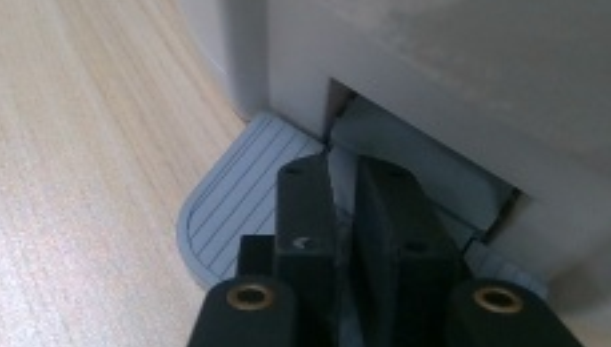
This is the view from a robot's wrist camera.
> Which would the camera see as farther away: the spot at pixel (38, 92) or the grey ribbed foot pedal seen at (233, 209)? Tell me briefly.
The spot at pixel (38, 92) sits farther back.
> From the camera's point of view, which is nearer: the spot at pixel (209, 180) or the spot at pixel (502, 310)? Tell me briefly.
Going with the spot at pixel (502, 310).
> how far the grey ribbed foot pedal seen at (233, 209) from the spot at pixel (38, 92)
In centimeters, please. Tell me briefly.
Around 7.1 cm.
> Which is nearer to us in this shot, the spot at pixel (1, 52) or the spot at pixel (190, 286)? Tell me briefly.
The spot at pixel (190, 286), I think.
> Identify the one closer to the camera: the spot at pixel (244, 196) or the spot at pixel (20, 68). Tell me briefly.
Looks like the spot at pixel (244, 196).
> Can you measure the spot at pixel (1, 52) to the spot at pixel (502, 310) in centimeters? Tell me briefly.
My estimate is 13.2 cm.
